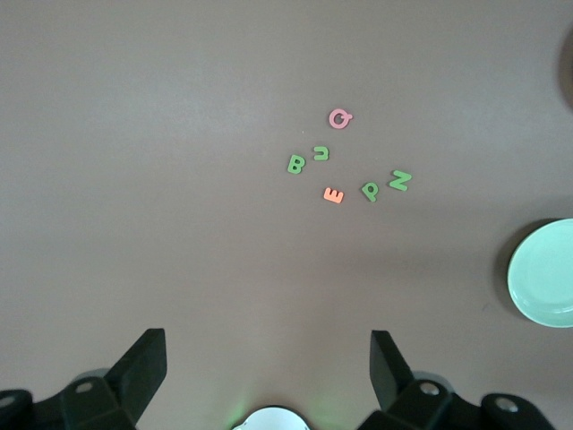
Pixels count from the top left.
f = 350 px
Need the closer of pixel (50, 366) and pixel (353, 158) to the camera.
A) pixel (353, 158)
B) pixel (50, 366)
A)
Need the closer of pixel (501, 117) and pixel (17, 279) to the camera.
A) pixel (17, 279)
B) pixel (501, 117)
B)
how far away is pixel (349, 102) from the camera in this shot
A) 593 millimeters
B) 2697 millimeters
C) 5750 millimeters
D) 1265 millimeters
A)
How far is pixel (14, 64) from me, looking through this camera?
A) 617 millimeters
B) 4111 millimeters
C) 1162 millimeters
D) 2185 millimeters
A)
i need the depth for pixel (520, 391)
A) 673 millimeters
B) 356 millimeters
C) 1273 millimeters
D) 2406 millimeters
A)
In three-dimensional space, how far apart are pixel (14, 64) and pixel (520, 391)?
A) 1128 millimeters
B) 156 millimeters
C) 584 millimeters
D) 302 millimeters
A)
